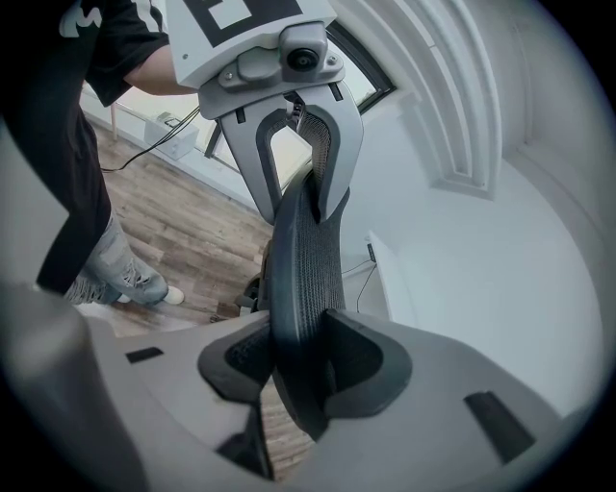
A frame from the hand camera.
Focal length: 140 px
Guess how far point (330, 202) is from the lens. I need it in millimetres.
110 mm
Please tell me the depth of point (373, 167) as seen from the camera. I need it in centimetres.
125.5 cm
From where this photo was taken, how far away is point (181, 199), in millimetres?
1012 mm
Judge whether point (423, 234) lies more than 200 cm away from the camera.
no
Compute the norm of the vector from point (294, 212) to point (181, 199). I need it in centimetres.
146.5 cm
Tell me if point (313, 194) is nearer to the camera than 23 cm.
yes
